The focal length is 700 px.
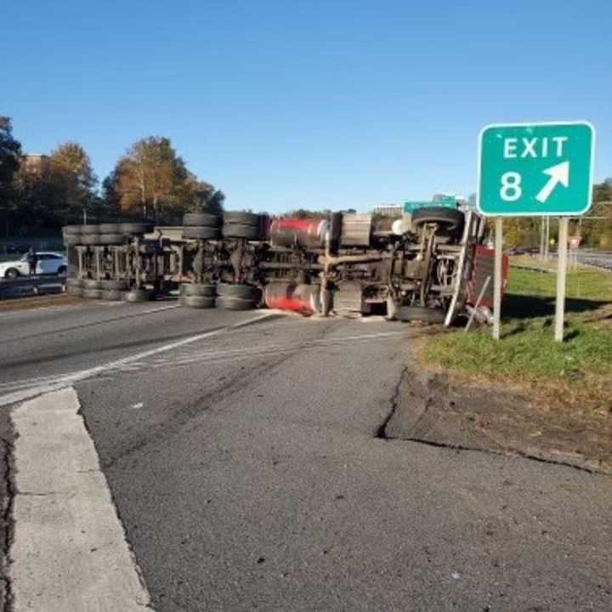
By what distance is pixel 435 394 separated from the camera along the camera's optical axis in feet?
21.5

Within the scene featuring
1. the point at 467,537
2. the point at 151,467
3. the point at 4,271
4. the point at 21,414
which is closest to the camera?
the point at 467,537

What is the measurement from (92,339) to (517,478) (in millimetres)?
7844

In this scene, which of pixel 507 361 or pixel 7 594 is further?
pixel 507 361

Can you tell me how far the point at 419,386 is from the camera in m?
6.93

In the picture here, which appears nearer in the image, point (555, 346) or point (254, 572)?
point (254, 572)

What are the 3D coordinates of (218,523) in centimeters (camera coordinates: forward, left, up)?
(363, 45, -113)

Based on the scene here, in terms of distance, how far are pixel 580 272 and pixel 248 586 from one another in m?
44.8

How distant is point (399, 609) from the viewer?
9.25 feet

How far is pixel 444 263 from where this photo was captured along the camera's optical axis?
12453 mm

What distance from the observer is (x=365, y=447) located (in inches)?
192

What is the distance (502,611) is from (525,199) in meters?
6.80

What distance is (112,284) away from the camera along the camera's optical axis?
1803 cm

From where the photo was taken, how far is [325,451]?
15.7ft

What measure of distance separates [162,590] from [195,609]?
0.70 ft

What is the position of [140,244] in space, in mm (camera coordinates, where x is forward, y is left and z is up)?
(17562, 4148, 1546)

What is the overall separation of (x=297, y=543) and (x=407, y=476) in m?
1.14

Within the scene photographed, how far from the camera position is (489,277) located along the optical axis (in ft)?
39.0

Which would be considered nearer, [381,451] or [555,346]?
[381,451]

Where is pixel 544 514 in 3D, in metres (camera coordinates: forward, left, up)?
(3.75, -1.28, -1.12)

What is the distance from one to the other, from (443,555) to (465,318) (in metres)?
9.23

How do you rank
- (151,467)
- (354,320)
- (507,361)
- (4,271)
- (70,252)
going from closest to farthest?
1. (151,467)
2. (507,361)
3. (354,320)
4. (70,252)
5. (4,271)

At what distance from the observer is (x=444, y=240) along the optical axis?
1268cm
